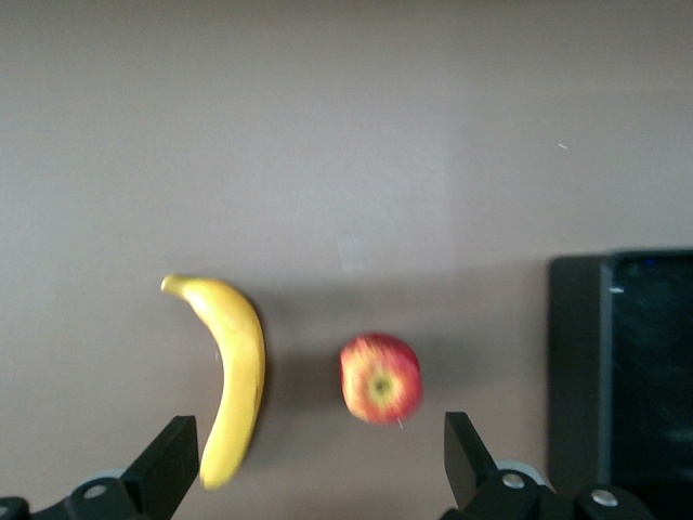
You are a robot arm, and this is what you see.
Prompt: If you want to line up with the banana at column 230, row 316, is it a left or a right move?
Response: left

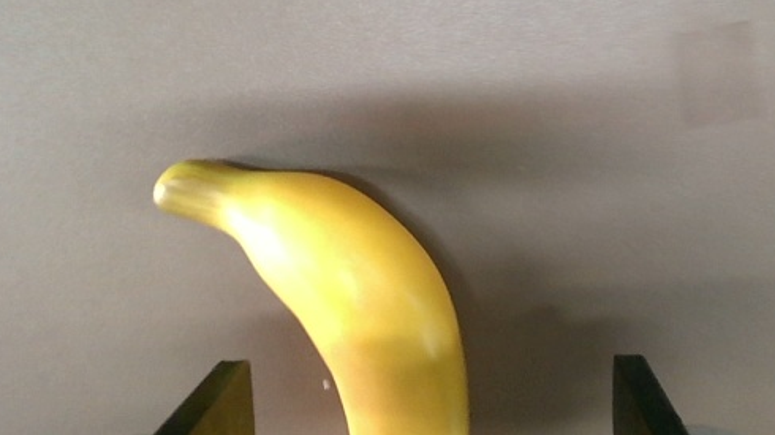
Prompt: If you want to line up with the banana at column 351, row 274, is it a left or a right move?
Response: left

